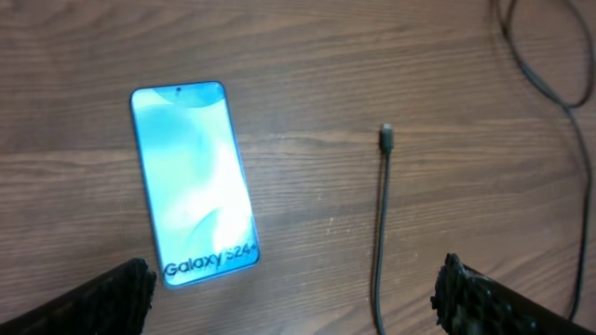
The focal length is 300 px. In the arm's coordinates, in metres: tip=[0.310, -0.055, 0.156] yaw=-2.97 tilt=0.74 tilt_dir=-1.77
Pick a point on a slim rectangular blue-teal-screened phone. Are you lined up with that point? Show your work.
Slim rectangular blue-teal-screened phone: pixel (196, 181)
Spot straight below the gripper: (234, 250)
Gap right in the picture ≈ -0.034 m
Gap up in the picture ≈ 0.052 m
Picture right, in the arm's axes = (cos(yaw), sin(yaw)) = (cos(-2.97), sin(-2.97)) = (-0.985, -0.171)
Picture up, in the arm's axes = (-sin(yaw), cos(yaw)) = (0.171, -0.985)
Move = gap right × picture right + gap up × picture up = -0.034 × (-0.985, -0.171) + 0.052 × (0.171, -0.985) = (0.042, -0.045) m
New position = tip + move = (0.310, -0.055) + (0.042, -0.045) = (0.352, -0.100) m
Distance to move = √(0.042² + (-0.045)²) = 0.062 m
Lined up (within 0.02 m)? 0.062 ≥ 0.02, so no
